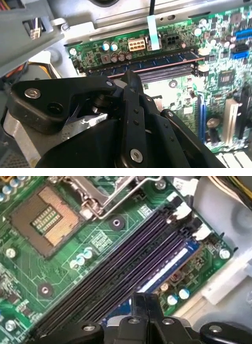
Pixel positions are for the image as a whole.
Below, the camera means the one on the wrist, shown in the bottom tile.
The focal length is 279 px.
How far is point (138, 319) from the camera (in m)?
0.120
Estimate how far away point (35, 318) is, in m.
0.214
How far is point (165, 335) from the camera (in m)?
0.103
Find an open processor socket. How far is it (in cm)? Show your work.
Location: (47, 219)
Edge pixels: (26, 200), (64, 240)
Span in pixels = sqrt((64 - 26)^2 + (240 - 200)^2) = 55 px
Actual span ≈ 4.0 cm
Depth = focal length * actual span / span in pixels = 279 * 4.0 / 55 = 20.3 cm
